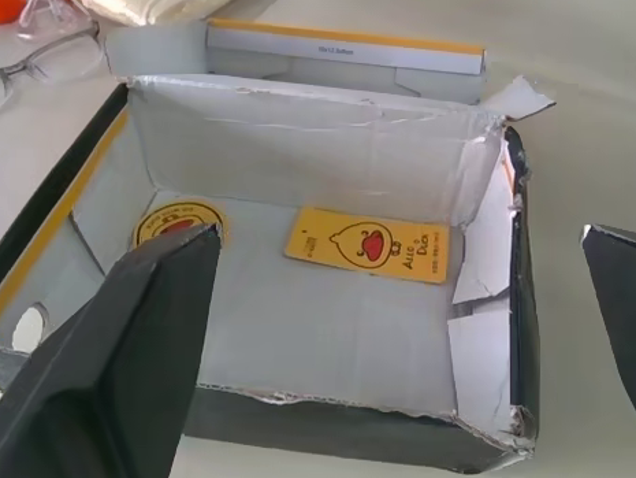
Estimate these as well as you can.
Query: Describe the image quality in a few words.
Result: Slightly soft and grainy, evenly lit
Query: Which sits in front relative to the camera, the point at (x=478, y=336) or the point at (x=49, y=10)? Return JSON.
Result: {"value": "point at (x=478, y=336)"}
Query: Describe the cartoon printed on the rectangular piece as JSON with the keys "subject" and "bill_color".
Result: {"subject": "duck face", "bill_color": "red"}
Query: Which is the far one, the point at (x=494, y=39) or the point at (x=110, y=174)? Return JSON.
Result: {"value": "point at (x=494, y=39)"}
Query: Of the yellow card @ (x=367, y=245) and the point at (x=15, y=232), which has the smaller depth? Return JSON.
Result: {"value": "point at (x=15, y=232)"}
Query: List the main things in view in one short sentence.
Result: An open, worn cardboard box holds a rectangular yellow tag and a round yellow piece, with a pair of glasses at the upper left and dark gripper fingers at the edges.
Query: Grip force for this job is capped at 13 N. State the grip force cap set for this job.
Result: 13 N
